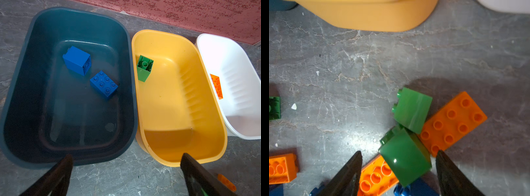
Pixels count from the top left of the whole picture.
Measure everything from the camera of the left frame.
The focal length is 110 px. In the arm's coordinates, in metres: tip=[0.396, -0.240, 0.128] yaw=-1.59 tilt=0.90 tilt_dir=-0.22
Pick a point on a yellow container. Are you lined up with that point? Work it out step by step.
Yellow container: at (183, 135)
Spot straight below the gripper: (116, 156)
Offset right in the image ~ 0.157 m
Offset up in the image ~ 0.032 m
Image right, in the arm's axes = (cos(yaw), sin(yaw)) = (cos(-1.59), sin(-1.59)) = (-0.019, -1.000)
Image up, in the arm's axes = (-sin(yaw), cos(yaw)) = (1.000, -0.019)
Move = offset right * image right + offset up * image up = 0.157 * (-0.019, -1.000) + 0.032 * (1.000, -0.019) = (0.029, -0.158) m
Goal = tip + move = (0.396, -0.240) + (0.029, -0.158) = (0.425, -0.398) m
Distance to move = sqrt(0.029**2 + (-0.158)**2) = 0.161 m
Lined up (within 0.02 m)? 0.161 >= 0.02, so no
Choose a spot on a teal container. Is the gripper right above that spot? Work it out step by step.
Teal container: at (22, 68)
Spot straight below the gripper: (116, 156)
Offset right in the image ~ -0.132 m
Offset up in the image ~ 0.105 m
Image right, in the arm's axes = (cos(yaw), sin(yaw)) = (cos(-1.59), sin(-1.59)) = (-0.019, -1.000)
Image up, in the arm's axes = (-sin(yaw), cos(yaw)) = (1.000, -0.019)
Move = offset right * image right + offset up * image up = -0.132 * (-0.019, -1.000) + 0.105 * (1.000, -0.019) = (0.108, 0.130) m
Goal = tip + move = (0.396, -0.240) + (0.108, 0.130) = (0.504, -0.110) m
Distance to move = sqrt(0.108**2 + 0.130**2) = 0.169 m
Lined up (within 0.02 m)? 0.169 >= 0.02, so no
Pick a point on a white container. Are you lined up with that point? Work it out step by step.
White container: at (251, 118)
Spot straight below the gripper: (116, 156)
Offset right in the image ~ 0.352 m
Offset up in the image ~ 0.070 m
Image right, in the arm's axes = (cos(yaw), sin(yaw)) = (cos(-1.59), sin(-1.59)) = (-0.019, -1.000)
Image up, in the arm's axes = (-sin(yaw), cos(yaw)) = (1.000, -0.019)
Move = offset right * image right + offset up * image up = 0.352 * (-0.019, -1.000) + 0.070 * (1.000, -0.019) = (0.063, -0.353) m
Goal = tip + move = (0.396, -0.240) + (0.063, -0.353) = (0.459, -0.593) m
Distance to move = sqrt(0.063**2 + (-0.353)**2) = 0.359 m
Lined up (within 0.02 m)? 0.359 >= 0.02, so no
